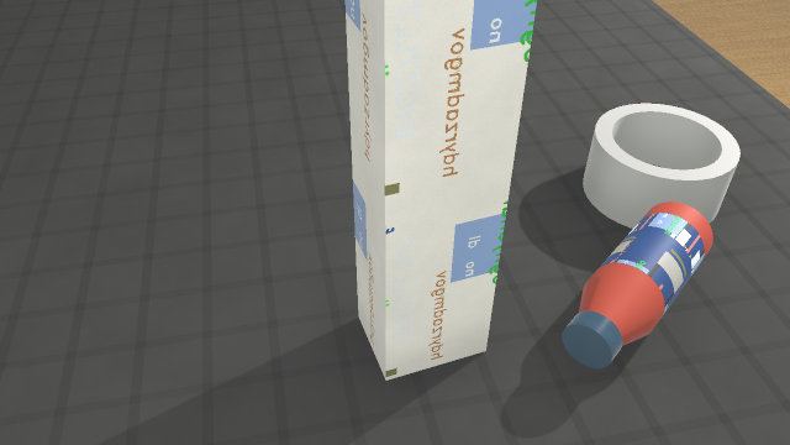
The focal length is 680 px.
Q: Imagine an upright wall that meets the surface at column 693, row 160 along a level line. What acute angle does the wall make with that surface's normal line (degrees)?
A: 90
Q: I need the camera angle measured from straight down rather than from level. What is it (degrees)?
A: 50
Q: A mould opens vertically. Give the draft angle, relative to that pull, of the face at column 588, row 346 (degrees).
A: 0
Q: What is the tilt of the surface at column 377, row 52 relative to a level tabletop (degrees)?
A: 90
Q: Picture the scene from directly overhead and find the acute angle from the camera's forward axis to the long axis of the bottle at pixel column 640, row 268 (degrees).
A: 40
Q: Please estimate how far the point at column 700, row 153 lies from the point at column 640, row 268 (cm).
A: 17.1
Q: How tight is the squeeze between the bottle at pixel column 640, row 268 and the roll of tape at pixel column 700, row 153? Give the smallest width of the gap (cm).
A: 1.4
